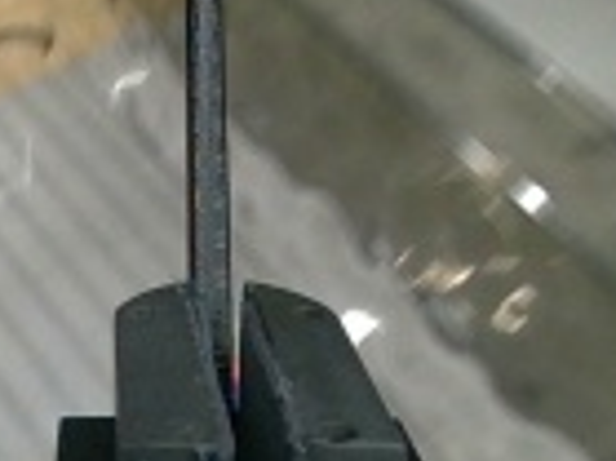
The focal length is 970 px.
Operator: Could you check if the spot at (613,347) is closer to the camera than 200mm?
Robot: yes
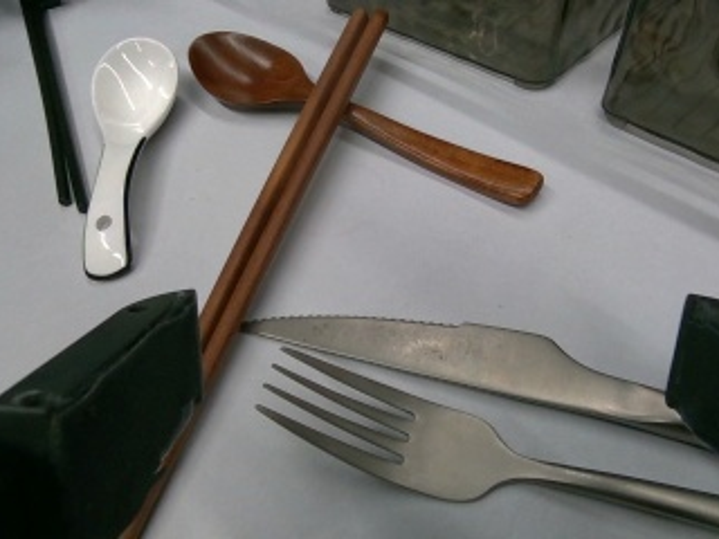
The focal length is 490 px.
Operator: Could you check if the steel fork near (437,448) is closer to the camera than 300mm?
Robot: yes
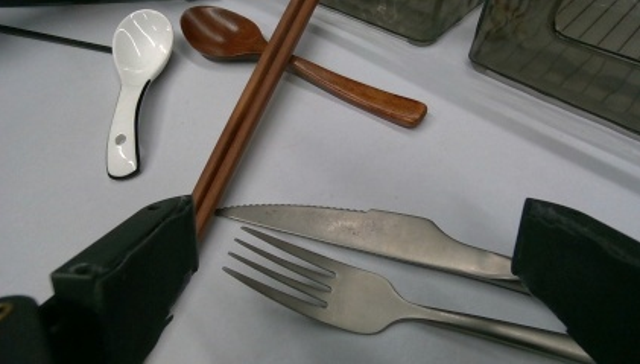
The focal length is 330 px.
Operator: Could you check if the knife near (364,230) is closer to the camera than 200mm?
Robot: yes
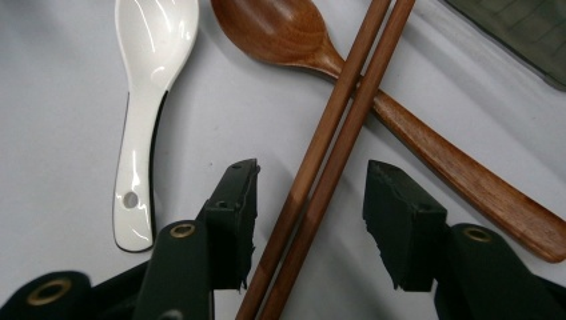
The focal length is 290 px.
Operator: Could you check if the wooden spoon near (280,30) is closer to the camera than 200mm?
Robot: yes
